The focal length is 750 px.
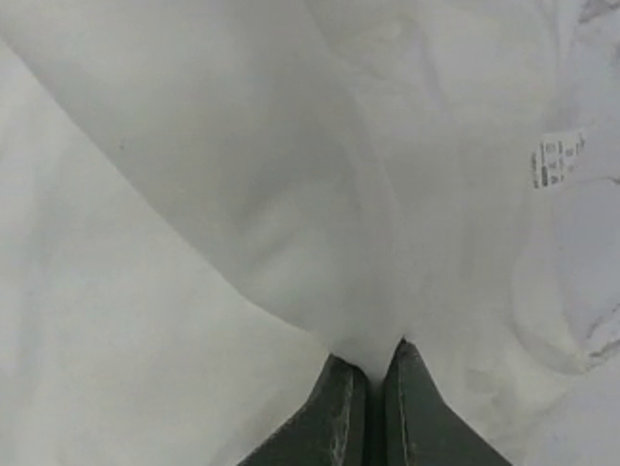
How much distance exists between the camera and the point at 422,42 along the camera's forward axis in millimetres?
257

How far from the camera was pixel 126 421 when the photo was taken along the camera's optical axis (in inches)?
9.94

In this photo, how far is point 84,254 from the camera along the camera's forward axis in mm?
241

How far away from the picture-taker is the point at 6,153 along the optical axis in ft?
0.767

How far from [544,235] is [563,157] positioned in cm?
3.2

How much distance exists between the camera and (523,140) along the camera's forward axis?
0.907ft

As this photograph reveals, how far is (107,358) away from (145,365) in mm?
12

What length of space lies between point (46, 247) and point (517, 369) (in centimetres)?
18.9

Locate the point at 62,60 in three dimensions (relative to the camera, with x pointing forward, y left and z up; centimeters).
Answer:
(16.5, 5.2, 3.6)

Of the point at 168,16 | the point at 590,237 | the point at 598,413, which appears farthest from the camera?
the point at 598,413

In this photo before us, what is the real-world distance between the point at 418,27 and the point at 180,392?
14.7cm

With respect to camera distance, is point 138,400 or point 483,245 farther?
point 483,245

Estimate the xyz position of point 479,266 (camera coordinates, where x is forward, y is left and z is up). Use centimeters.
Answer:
(28.6, -6.6, -1.3)

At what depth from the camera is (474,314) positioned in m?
0.291

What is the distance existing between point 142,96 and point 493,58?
0.478ft

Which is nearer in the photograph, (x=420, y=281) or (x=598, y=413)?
(x=420, y=281)

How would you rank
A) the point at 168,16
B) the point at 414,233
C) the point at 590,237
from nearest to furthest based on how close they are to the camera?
the point at 168,16 → the point at 414,233 → the point at 590,237

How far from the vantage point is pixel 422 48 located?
257 millimetres

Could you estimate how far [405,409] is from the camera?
10.5 cm

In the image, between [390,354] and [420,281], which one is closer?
[390,354]

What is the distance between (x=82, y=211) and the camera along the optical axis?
0.237m

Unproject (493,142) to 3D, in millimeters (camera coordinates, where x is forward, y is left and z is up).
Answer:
(273, -68, 34)

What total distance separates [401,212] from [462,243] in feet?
0.100
